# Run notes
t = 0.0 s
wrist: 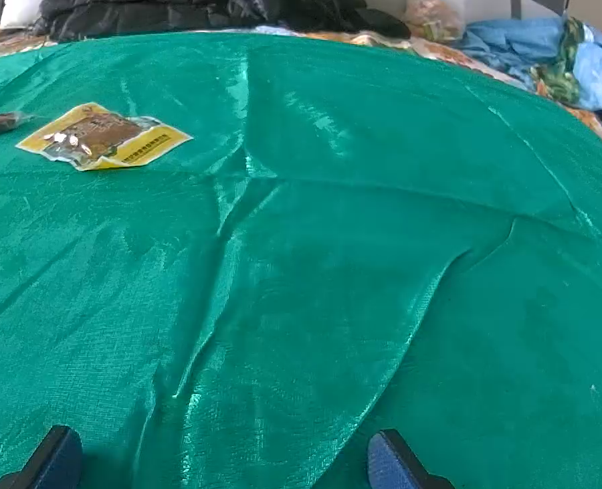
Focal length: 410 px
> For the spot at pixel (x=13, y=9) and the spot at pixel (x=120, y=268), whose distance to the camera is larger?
the spot at pixel (x=13, y=9)
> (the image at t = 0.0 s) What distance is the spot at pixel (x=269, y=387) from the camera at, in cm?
12.5 cm
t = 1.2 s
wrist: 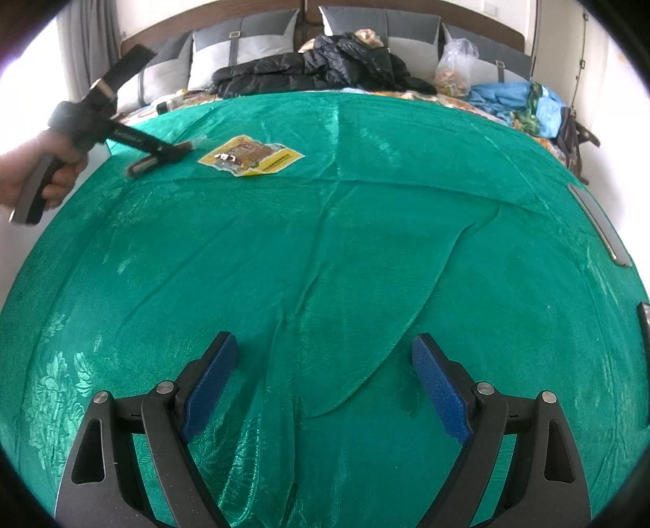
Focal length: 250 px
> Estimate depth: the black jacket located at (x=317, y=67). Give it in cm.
69.9 cm
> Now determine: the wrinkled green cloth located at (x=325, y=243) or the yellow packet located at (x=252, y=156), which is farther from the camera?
the yellow packet
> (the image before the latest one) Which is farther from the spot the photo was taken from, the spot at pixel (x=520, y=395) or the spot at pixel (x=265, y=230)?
the spot at pixel (x=265, y=230)
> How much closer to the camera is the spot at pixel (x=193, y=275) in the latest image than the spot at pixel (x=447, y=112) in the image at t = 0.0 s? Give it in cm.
19.7 cm
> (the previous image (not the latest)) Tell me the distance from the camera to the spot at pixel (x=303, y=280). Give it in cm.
16.1 cm
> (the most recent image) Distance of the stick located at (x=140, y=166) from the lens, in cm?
23.3 cm
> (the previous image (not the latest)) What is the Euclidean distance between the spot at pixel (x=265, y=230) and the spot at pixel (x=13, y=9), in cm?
132.7 cm
